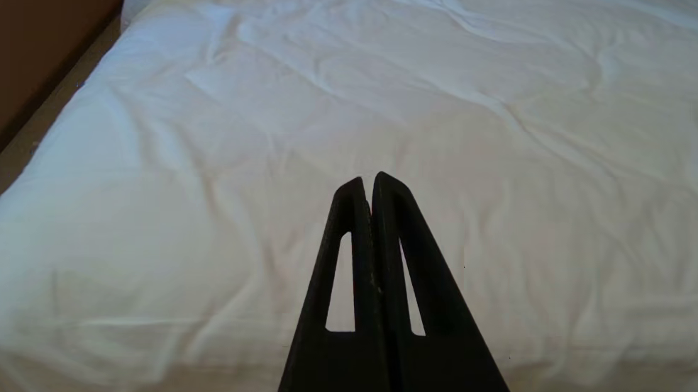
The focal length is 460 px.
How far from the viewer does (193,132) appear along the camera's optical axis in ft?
1.57

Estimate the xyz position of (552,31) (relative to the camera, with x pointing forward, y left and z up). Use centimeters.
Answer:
(68.5, -29.4, 23.9)

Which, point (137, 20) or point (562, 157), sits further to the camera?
point (137, 20)

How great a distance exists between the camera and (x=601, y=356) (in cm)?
34.6

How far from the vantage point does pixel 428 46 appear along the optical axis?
64.1 centimetres

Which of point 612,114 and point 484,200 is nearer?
point 484,200

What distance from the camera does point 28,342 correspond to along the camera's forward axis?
1.142ft

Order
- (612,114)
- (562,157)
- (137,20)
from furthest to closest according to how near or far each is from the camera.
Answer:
1. (137,20)
2. (612,114)
3. (562,157)

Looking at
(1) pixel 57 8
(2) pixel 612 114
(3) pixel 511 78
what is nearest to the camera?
(2) pixel 612 114

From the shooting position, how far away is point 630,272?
0.37 m

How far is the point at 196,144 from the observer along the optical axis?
46.0 centimetres

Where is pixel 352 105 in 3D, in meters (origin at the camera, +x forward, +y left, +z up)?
(0.526, -0.003, 0.102)

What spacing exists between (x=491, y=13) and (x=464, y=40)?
0.12 m

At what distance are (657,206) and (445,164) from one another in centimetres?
18.9

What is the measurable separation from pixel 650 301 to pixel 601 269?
0.04 m

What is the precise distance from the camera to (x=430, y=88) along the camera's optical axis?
55.7 centimetres

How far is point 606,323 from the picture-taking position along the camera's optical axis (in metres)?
0.35

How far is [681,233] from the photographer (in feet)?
1.29

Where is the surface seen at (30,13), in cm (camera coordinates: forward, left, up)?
(162.0, 116.3, 66.9)

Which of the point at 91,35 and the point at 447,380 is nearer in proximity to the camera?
the point at 447,380

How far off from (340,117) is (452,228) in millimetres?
190

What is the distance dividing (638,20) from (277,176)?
63.2 centimetres

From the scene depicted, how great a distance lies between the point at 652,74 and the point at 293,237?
511 millimetres
